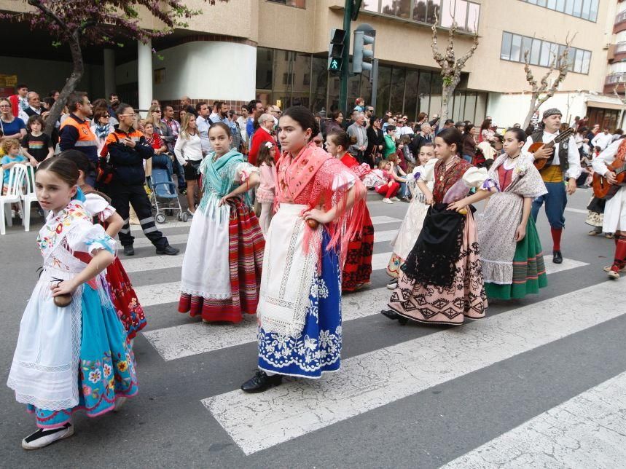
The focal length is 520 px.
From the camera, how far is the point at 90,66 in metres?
25.4

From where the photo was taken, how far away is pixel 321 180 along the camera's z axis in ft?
10.5

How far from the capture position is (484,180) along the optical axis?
4.29 m

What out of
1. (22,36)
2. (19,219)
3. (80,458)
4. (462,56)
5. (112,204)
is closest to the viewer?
(80,458)

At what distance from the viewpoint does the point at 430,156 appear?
5.47 metres

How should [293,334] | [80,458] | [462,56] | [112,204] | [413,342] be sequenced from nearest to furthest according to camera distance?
1. [80,458]
2. [293,334]
3. [413,342]
4. [112,204]
5. [462,56]

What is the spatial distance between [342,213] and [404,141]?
36.8 ft

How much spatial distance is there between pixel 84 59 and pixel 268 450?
24.9 meters

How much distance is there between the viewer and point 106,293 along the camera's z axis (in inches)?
116

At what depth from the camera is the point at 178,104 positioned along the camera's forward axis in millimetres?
17425

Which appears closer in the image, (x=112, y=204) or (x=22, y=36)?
(x=112, y=204)

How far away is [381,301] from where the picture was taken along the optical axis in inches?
213

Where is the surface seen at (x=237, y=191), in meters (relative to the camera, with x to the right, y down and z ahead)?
(-0.65, -0.38, 4.47)

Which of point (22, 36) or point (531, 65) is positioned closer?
point (22, 36)

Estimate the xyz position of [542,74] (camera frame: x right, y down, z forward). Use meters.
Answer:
(13.04, -9.09, 29.48)

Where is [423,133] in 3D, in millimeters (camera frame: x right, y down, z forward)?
(2827, -2593, 13289)

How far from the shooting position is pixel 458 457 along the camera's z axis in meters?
2.84

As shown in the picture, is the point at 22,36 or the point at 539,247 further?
the point at 22,36

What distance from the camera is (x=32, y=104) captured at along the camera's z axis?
10.3m

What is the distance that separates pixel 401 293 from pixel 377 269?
196 centimetres

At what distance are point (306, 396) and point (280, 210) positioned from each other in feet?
4.09

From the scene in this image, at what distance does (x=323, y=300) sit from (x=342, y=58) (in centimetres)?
808

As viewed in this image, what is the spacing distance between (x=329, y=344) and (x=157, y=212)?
6260 millimetres
